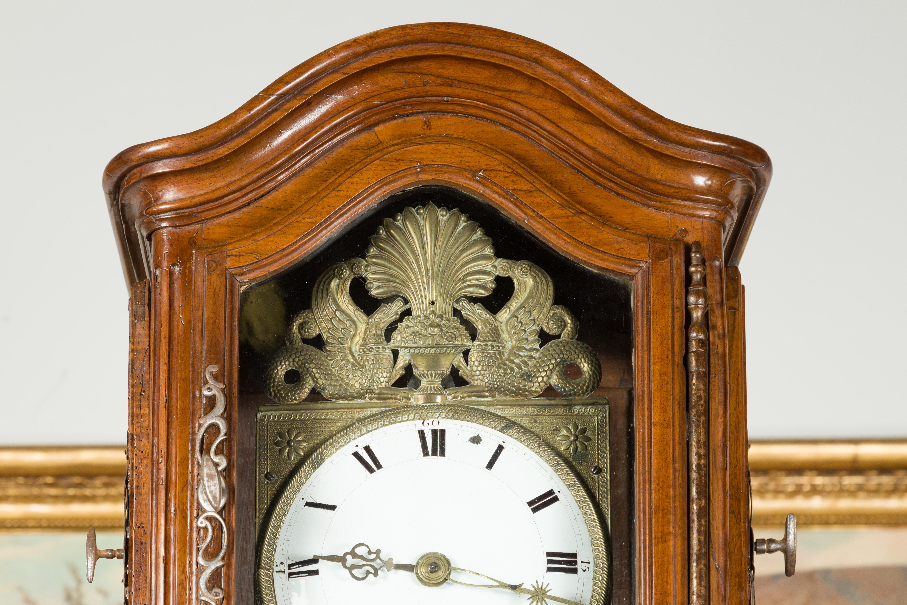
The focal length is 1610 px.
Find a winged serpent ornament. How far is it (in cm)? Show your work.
Pixel: (431, 332)
Edge pixels: (289, 327), (575, 318)
Span in pixels = sqrt((575 - 289)^2 + (327 - 318)^2) = 286 px
Actual span ≈ 20.8 cm
Distance from the camera = focal length * actual span / span in pixels = 1610 * 20.8 / 286 = 117.1 cm
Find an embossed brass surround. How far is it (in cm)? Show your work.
Pixel: (513, 409)
Edge pixels: (258, 442), (606, 436)
Span in pixels = sqrt((606 - 258)^2 + (442 - 436)^2) = 348 px
Actual span ≈ 25.2 cm
Distance from the camera = focal length * actual span / span in pixels = 1610 * 25.2 / 348 = 116.6 cm
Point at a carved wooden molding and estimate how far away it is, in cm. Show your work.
Pixel: (434, 100)
Edge pixels: (108, 168), (761, 150)
Span in pixels = sqrt((761 - 108)^2 + (168 - 150)^2) = 653 px
Actual span ≈ 46.3 cm
Distance from the camera = focal length * actual span / span in pixels = 1610 * 46.3 / 653 = 114.2 cm
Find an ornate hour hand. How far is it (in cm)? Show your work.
Pixel: (363, 561)
Edge pixels: (314, 556), (413, 567)
Span in pixels = sqrt((413 - 314)^2 + (567 - 556)^2) = 100 px
Actual span ≈ 7.1 cm
Distance from the camera = focal length * actual span / span in pixels = 1610 * 7.1 / 100 = 114.3 cm
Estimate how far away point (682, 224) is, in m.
1.141
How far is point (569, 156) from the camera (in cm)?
114.7
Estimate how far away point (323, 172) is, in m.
1.152
